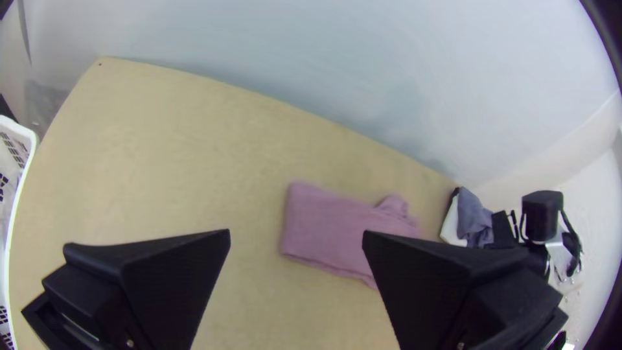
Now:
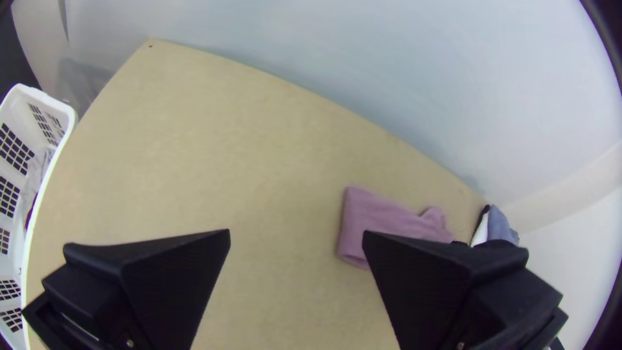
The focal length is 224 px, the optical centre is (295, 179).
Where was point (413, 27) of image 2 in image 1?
[347, 12]
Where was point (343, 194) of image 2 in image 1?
[286, 191]
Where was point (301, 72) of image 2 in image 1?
[240, 73]
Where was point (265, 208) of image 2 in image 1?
[205, 211]
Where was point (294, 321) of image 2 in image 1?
[245, 323]
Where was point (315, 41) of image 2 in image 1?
[249, 41]
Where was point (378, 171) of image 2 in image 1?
[325, 164]
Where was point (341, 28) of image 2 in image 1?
[273, 24]
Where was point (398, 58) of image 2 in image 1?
[335, 47]
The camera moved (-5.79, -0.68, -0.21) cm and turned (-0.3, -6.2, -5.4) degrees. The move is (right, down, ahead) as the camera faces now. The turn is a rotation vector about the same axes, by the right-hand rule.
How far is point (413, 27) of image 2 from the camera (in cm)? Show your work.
Match in image 1: (347, 12)
Lens distortion: too large to triangulate
Depth ≈ 26.9 cm
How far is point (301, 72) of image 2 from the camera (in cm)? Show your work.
Match in image 1: (240, 73)
Lens distortion: too large to triangulate
Depth ≈ 41.2 cm
